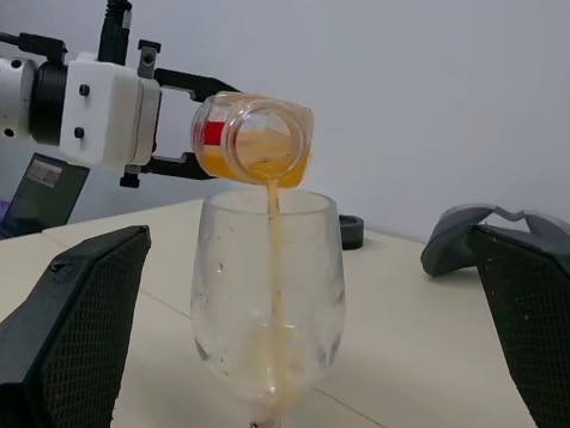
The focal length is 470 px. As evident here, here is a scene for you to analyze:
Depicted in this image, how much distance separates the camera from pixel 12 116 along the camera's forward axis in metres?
0.231

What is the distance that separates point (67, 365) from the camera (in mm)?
62

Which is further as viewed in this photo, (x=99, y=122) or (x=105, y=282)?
(x=99, y=122)

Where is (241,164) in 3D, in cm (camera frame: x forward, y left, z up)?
(21.8, 2.0, 2.3)

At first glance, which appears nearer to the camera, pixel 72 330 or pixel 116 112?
pixel 72 330

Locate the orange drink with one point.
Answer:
(272, 254)

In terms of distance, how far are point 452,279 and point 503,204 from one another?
129mm

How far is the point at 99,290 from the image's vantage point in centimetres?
7.3

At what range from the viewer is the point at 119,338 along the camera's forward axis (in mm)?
81

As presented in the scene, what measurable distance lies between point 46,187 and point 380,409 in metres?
0.805

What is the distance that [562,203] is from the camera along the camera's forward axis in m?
0.557

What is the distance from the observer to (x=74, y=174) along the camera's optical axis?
2.849ft

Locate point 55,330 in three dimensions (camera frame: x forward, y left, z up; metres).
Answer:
(0.061, 0.030, -0.015)

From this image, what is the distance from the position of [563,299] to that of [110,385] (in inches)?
2.86

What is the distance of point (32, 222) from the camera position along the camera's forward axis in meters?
0.907

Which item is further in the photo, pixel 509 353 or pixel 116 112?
pixel 116 112

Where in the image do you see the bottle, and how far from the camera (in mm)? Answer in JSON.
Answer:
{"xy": [252, 140], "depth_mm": 215}

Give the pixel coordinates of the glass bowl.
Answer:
(270, 308)

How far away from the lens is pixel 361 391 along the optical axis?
0.344 meters
